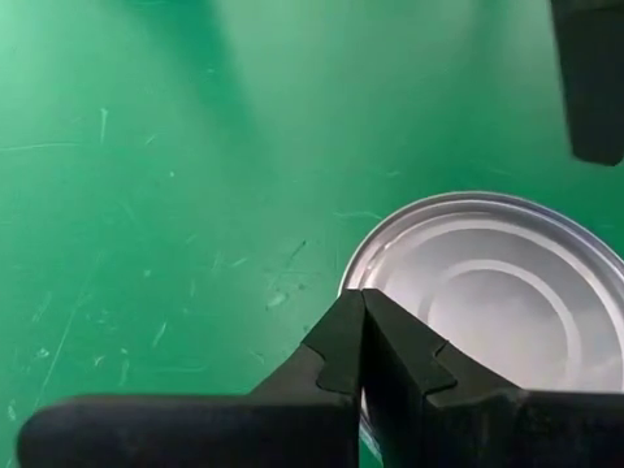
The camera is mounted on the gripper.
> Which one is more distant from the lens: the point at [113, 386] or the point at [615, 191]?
The point at [615, 191]
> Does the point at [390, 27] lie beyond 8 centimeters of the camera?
Yes
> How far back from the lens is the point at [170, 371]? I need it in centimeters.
Approximately 12.1 centimeters
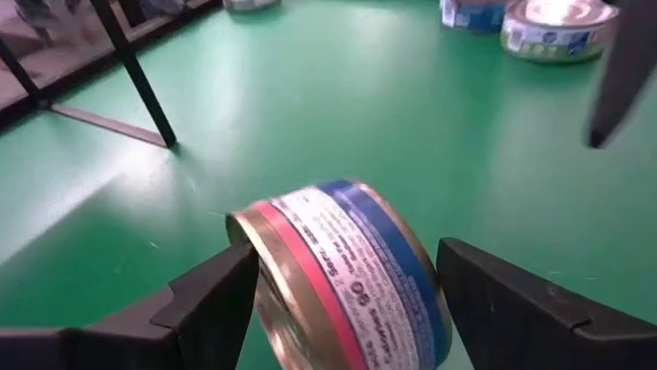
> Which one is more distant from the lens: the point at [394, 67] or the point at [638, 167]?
The point at [394, 67]
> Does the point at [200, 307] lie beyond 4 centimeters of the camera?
Yes
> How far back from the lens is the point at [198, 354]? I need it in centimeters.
Approximately 6.5 centimeters
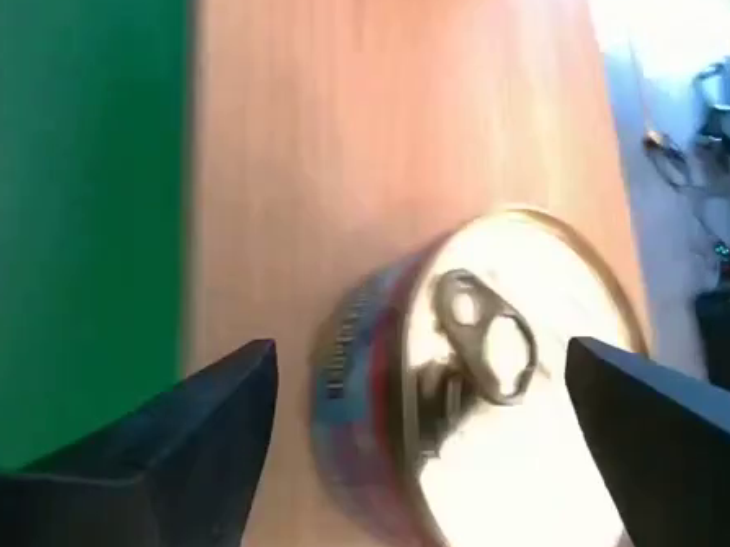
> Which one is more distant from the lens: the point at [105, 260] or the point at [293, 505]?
The point at [105, 260]
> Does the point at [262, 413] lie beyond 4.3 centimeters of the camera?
Yes
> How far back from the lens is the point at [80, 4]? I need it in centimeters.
Approximately 26.3 centimeters
